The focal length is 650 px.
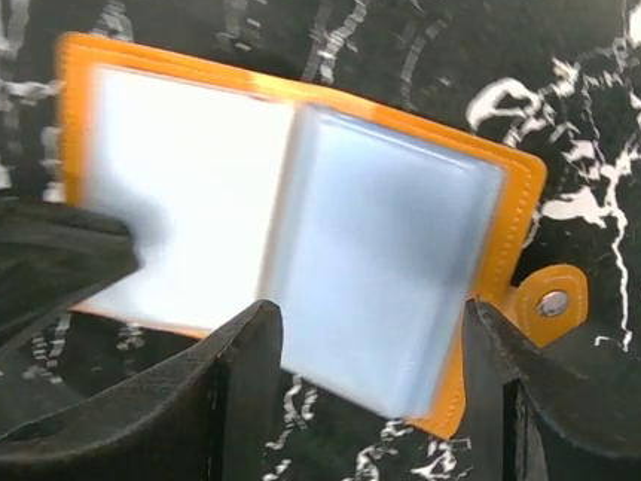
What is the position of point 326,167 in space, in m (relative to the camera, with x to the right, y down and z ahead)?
(0.002, -0.024, 0.210)

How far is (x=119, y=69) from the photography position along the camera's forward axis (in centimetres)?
20.3

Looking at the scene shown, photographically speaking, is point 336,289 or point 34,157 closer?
point 336,289

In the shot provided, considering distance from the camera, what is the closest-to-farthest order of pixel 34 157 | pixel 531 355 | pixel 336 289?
1. pixel 531 355
2. pixel 336 289
3. pixel 34 157

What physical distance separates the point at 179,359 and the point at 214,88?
0.119 meters

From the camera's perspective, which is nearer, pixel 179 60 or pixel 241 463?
pixel 241 463

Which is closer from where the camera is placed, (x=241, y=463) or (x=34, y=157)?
(x=241, y=463)

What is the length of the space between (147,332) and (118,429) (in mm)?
215

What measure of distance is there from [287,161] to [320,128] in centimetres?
1.6

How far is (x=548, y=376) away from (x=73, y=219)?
159 mm

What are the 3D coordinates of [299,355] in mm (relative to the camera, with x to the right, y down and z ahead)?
(-7, 41, 235)

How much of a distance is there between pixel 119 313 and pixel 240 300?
0.046m

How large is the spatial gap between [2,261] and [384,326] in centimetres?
11.5

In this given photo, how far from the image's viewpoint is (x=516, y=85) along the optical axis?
0.186 m

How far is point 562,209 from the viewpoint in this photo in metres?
0.189

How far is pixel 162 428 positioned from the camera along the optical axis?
7.8 cm

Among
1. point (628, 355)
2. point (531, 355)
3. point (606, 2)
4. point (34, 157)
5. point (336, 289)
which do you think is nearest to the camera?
point (531, 355)

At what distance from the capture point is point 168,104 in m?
0.207

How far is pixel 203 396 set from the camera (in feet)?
0.300

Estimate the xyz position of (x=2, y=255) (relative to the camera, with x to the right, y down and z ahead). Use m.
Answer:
(-0.087, 0.004, 0.190)

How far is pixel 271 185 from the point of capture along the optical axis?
0.719 feet

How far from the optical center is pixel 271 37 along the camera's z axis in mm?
220

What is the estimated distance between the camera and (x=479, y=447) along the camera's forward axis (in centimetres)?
11.4
